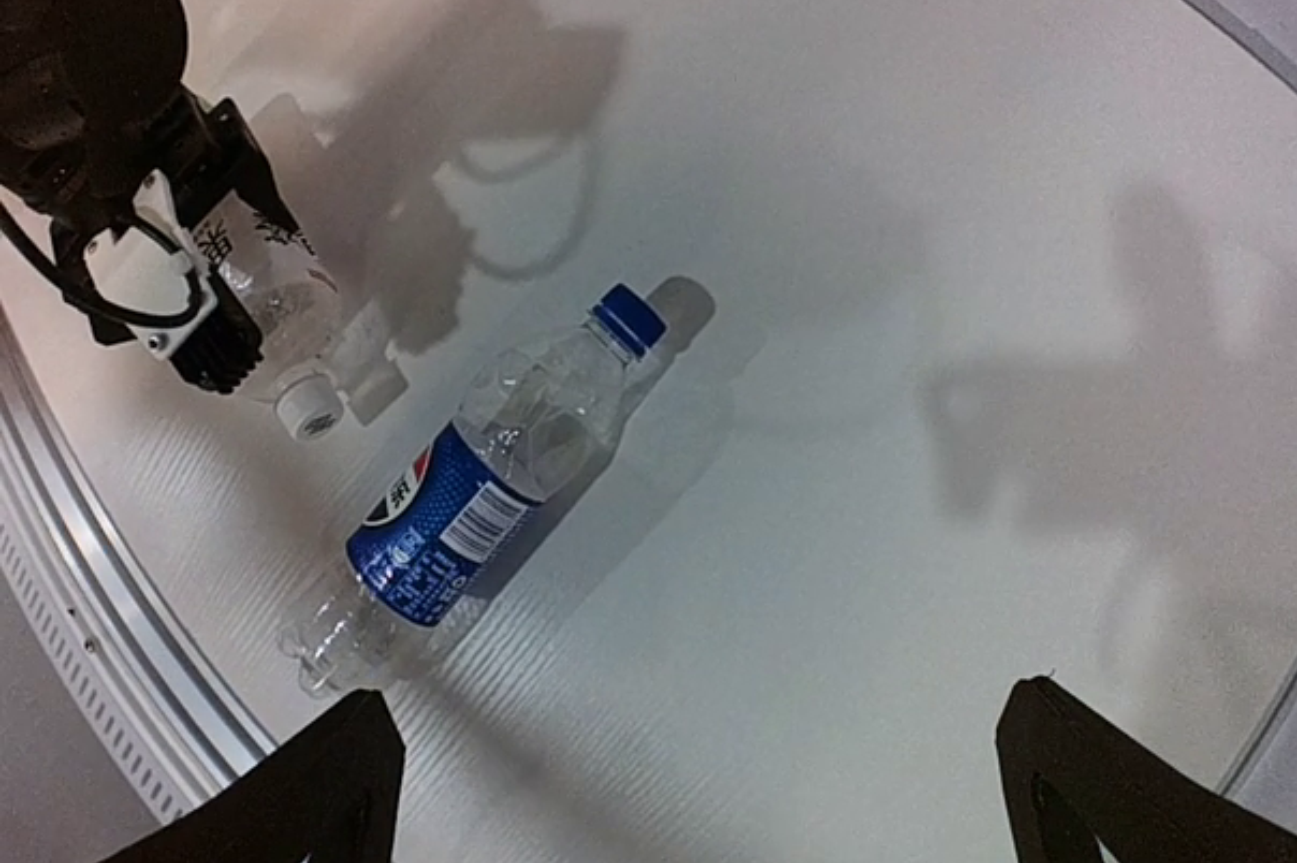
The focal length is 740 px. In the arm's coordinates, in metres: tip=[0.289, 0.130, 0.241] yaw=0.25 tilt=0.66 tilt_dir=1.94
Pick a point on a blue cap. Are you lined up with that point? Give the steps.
Blue cap: pixel (623, 310)
Where the gripper would land, going straight down: (745, 590)
Error right in the picture ≈ -0.046 m
Error up in the picture ≈ 0.121 m
Picture right, in the arm's axes = (cos(yaw), sin(yaw)) = (cos(0.25), sin(0.25)) = (0.969, 0.247)
Picture up, in the arm's axes = (-sin(yaw), cos(yaw)) = (-0.247, 0.969)
Move = error right × picture right + error up × picture up = -0.046 × (0.969, 0.247) + 0.121 × (-0.247, 0.969) = (-0.074, 0.106) m
New position = tip + move = (0.289, 0.130) + (-0.074, 0.106) = (0.215, 0.236) m
Distance to move = √((-0.074)² + 0.106²) = 0.129 m
Lined up (within 0.02 m)? 0.129 ≥ 0.02, so no
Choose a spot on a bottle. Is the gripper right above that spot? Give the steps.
Bottle: pixel (546, 408)
Where the gripper would land, going straight down: (745, 590)
Error right in the picture ≈ -0.084 m
Error up in the picture ≈ 0.082 m
Picture right, in the arm's axes = (cos(yaw), sin(yaw)) = (cos(0.25), sin(0.25)) = (0.969, 0.247)
Picture up, in the arm's axes = (-sin(yaw), cos(yaw)) = (-0.247, 0.969)
Move = error right × picture right + error up × picture up = -0.084 × (0.969, 0.247) + 0.082 × (-0.247, 0.969) = (-0.102, 0.059) m
New position = tip + move = (0.289, 0.130) + (-0.102, 0.059) = (0.187, 0.189) m
Distance to move = √((-0.102)² + 0.059²) = 0.118 m
Lined up (within 0.02 m)? 0.118 ≥ 0.02, so no
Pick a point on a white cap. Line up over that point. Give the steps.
White cap: pixel (308, 406)
Where the gripper would land, going straight down: (745, 590)
Error right in the picture ≈ -0.204 m
Error up in the picture ≈ 0.084 m
Picture right, in the arm's axes = (cos(yaw), sin(yaw)) = (cos(0.25), sin(0.25)) = (0.969, 0.247)
Picture up, in the arm's axes = (-sin(yaw), cos(yaw)) = (-0.247, 0.969)
Move = error right × picture right + error up × picture up = -0.204 × (0.969, 0.247) + 0.084 × (-0.247, 0.969) = (-0.218, 0.031) m
New position = tip + move = (0.289, 0.130) + (-0.218, 0.031) = (0.071, 0.161) m
Distance to move = √((-0.218)² + 0.031²) = 0.220 m
Lined up before the move (within 0.02 m)? 0.220 ≥ 0.02, so no
